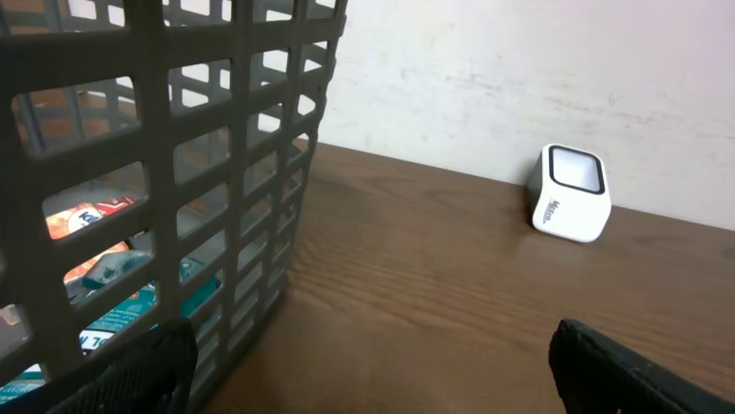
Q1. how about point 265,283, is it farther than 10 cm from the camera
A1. yes

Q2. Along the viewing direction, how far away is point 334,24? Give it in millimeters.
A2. 190

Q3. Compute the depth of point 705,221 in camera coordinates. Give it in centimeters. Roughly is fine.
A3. 60

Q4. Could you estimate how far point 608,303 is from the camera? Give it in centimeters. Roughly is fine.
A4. 39

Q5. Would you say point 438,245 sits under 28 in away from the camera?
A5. yes

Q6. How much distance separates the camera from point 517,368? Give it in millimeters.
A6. 301

